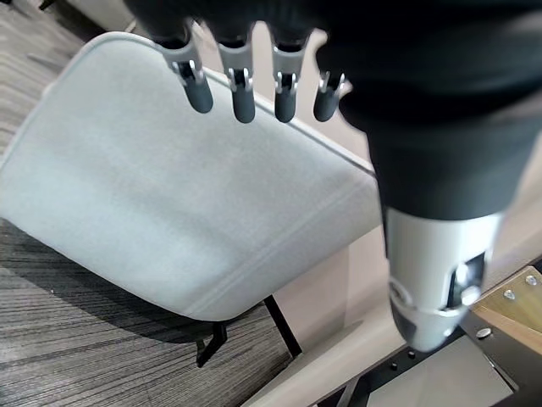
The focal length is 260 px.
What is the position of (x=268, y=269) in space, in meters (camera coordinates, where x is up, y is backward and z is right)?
(-0.105, -0.550, -0.016)

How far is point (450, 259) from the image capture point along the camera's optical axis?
7.0 centimetres

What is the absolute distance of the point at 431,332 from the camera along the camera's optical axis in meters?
0.091

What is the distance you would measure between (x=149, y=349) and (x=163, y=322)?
81mm

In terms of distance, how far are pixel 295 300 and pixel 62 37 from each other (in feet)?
5.073

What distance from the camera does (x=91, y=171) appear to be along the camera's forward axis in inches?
15.64

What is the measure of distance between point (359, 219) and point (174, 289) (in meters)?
0.390

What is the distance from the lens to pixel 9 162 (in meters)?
0.388

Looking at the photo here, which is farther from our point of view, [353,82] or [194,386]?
[194,386]

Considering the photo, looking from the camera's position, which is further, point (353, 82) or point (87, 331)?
point (87, 331)

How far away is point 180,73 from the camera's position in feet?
0.392

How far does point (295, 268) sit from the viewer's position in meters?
0.573

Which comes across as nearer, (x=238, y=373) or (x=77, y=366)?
(x=77, y=366)

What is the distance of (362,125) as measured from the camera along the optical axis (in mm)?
63

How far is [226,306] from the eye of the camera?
1.937 feet

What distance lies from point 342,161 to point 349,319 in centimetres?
74.3

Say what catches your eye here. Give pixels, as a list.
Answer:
- pale grey cushioned seat (169,213)

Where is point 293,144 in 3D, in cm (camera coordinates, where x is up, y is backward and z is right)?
(11.6, -41.1, 2.7)
